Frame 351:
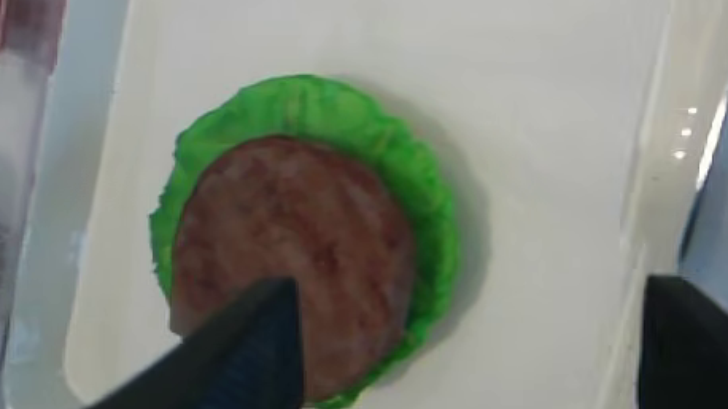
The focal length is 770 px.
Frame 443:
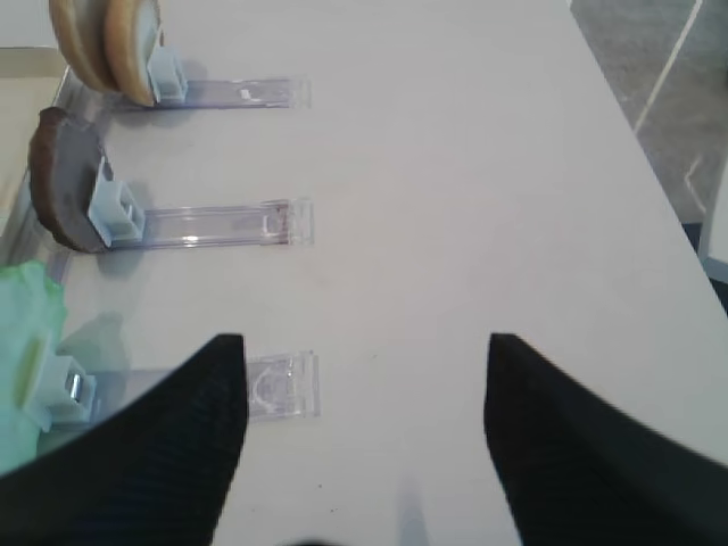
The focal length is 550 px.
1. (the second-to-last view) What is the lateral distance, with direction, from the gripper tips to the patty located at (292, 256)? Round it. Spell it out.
six centimetres to the left
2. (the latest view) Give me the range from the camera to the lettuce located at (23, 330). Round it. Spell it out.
twenty-eight centimetres
